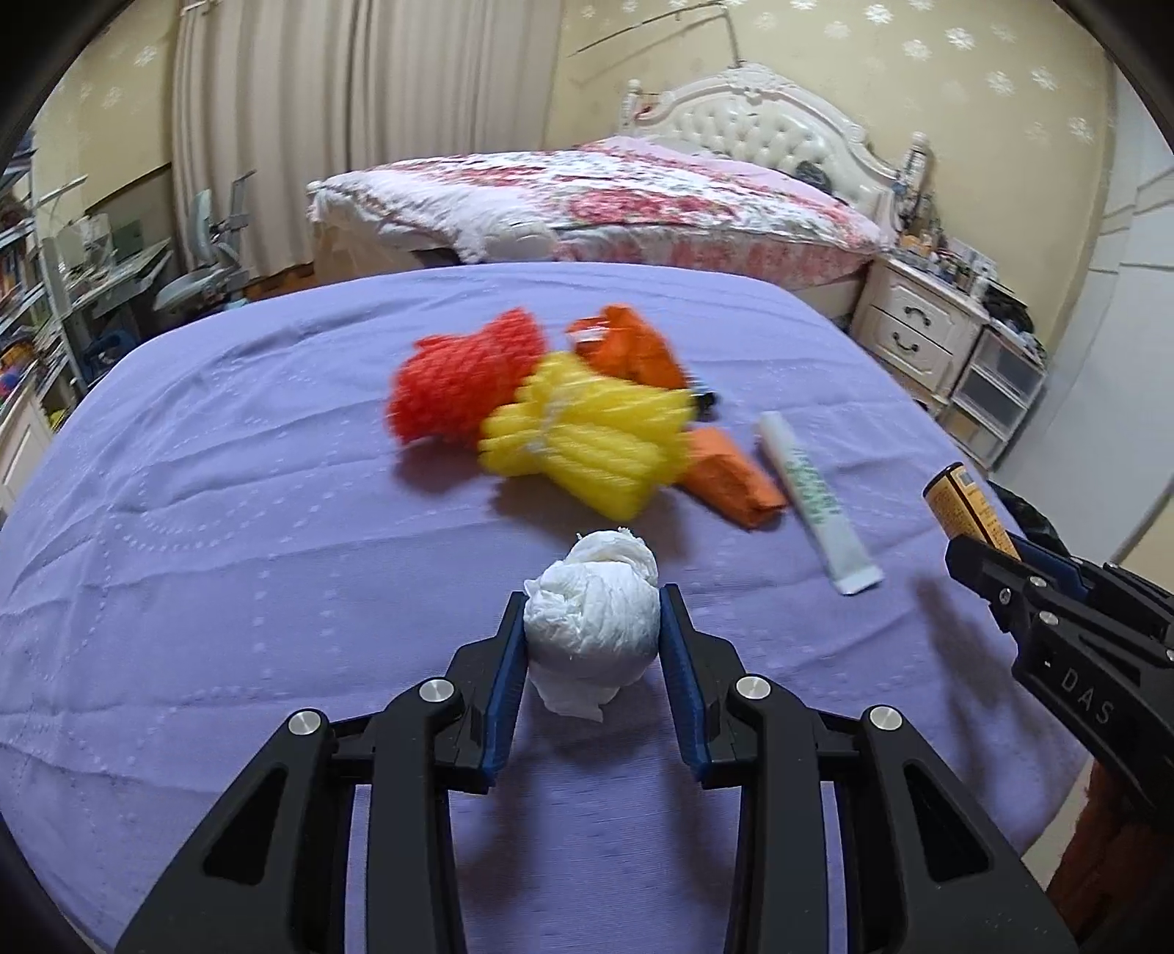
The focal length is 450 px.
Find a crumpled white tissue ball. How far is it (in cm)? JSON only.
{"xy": [591, 624], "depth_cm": 9.8}
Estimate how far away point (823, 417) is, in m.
0.244
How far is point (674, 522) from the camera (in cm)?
17.8
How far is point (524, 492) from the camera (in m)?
0.181
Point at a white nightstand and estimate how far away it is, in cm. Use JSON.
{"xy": [918, 323], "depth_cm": 133.3}
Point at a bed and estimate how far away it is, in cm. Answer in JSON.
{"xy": [624, 199], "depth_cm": 68.4}
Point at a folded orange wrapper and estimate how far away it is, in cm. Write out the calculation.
Location: (734, 478)
Endpoints: (711, 508), (746, 455)
Span in the image = √((746 - 711)² + (508 - 455)²) = 64 px
Actual span ≈ 2.7 cm
Distance = focal length · actual span / span in the image = 450 · 2.7 / 64 = 19.0 cm
